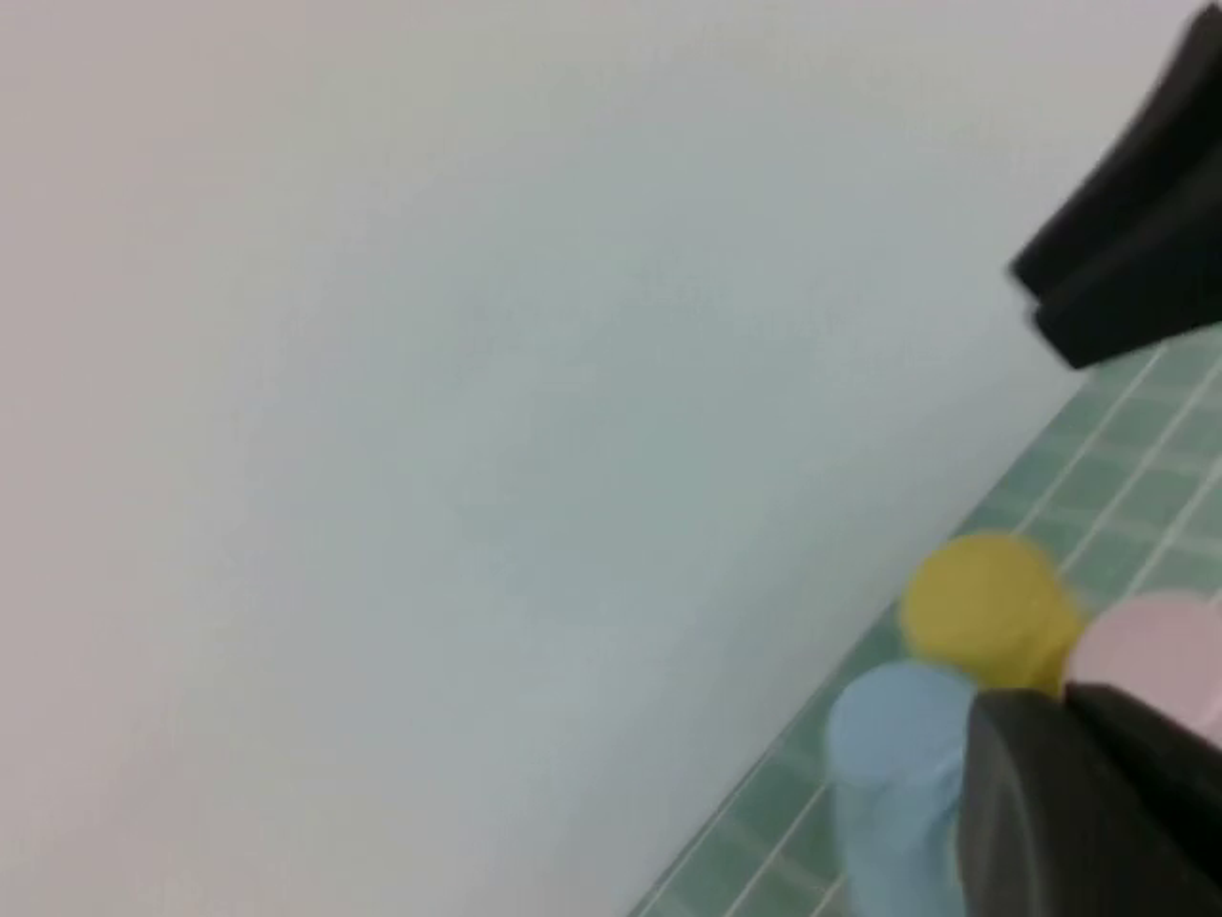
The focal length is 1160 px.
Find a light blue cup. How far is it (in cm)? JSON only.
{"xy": [898, 725], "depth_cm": 41.5}
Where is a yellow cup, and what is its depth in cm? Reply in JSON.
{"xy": [986, 610], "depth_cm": 43.6}
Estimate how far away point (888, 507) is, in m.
0.64
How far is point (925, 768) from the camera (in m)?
0.40
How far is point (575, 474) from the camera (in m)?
0.51
